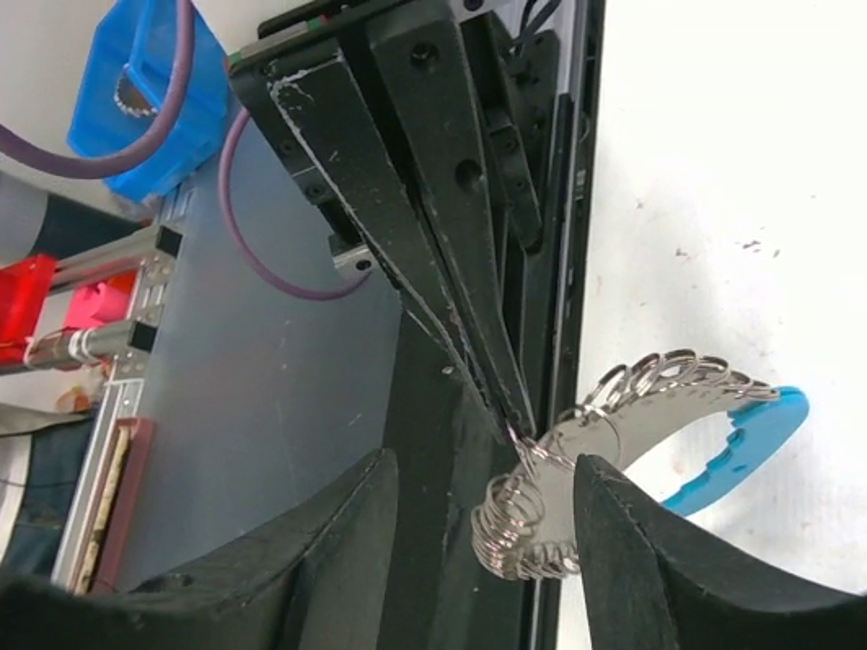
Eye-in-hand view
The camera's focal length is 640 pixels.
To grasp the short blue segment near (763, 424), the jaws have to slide right.
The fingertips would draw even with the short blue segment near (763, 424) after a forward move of 6cm.
